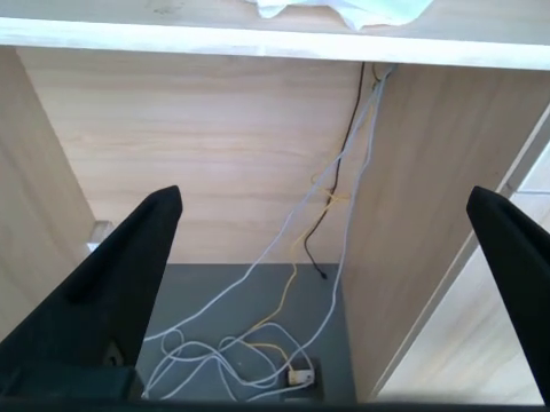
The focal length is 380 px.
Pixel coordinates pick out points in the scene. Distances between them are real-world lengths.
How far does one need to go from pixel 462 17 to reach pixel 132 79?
2.302 ft

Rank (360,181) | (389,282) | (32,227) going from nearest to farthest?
(389,282) < (32,227) < (360,181)

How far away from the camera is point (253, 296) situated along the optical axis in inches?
45.85

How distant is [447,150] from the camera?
0.51 metres

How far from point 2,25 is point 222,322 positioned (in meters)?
0.97

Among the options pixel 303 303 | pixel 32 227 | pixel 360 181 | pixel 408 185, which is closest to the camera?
pixel 408 185

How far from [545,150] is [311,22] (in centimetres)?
26.3

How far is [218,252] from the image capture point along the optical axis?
3.996ft

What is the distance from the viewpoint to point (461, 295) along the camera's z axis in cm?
52.4

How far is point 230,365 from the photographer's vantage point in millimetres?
1042

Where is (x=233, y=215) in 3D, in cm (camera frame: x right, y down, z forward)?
(-12.0, 3.2, 110.1)

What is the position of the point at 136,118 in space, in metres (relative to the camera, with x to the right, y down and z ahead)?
(-0.313, -0.197, 0.883)

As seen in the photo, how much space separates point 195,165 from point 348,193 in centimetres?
41.3

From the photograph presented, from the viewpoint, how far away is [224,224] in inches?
44.48

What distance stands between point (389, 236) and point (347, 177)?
0.27 meters

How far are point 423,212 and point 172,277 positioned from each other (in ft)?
2.85

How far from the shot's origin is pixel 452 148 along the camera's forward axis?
503 mm

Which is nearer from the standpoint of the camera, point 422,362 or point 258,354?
point 422,362

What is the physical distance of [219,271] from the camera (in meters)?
1.22

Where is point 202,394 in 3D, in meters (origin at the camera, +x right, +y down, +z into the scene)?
(-0.195, 0.510, 1.015)

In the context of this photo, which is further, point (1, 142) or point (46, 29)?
point (1, 142)

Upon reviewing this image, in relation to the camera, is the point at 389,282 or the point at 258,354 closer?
the point at 389,282

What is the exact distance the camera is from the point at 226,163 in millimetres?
967
